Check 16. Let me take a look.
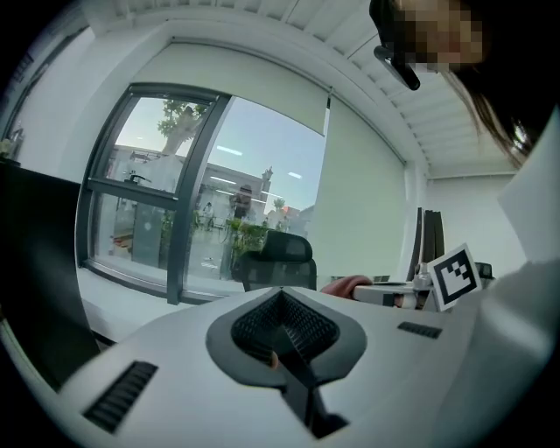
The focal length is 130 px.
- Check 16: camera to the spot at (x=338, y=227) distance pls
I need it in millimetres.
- Roughly 1071 millimetres from the viewpoint.
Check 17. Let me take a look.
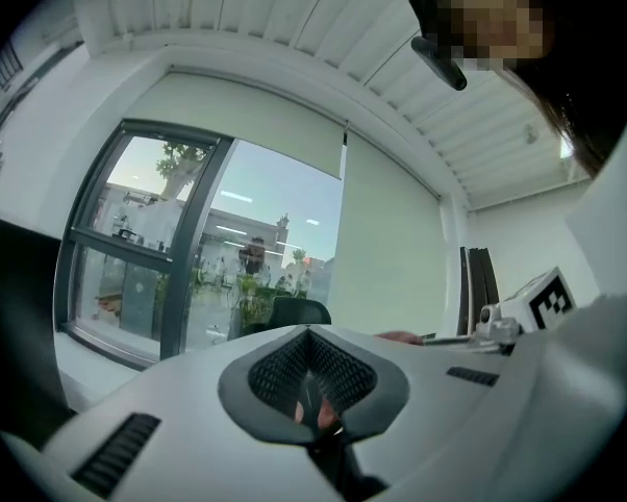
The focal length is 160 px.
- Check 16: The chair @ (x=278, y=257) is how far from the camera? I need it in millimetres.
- I'd estimate 715 millimetres.
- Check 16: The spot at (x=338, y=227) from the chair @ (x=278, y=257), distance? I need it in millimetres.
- About 635 millimetres apart.
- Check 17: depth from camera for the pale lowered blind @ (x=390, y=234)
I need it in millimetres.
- Estimated at 1279 millimetres.
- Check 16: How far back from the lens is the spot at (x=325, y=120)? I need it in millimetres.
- Roughly 991 millimetres from the viewpoint.
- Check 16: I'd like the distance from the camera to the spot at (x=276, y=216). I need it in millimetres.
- Somewhere near 934 millimetres.
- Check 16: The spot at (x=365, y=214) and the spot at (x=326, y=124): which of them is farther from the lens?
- the spot at (x=365, y=214)
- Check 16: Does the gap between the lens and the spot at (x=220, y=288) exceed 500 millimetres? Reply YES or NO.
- YES
